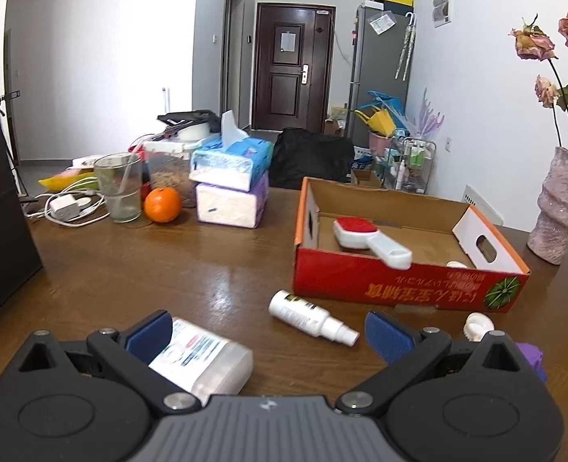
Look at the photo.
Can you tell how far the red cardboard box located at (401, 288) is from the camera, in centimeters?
33.3 cm
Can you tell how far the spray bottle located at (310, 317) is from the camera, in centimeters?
29.4 cm
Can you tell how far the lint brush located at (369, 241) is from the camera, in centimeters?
36.1 cm
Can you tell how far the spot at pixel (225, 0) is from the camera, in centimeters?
261.3 cm
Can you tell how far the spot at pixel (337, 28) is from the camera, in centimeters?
370.1 cm
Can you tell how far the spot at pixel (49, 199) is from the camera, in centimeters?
47.0 cm
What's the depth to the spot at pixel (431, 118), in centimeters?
196.4 cm
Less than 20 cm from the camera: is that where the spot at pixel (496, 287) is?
no
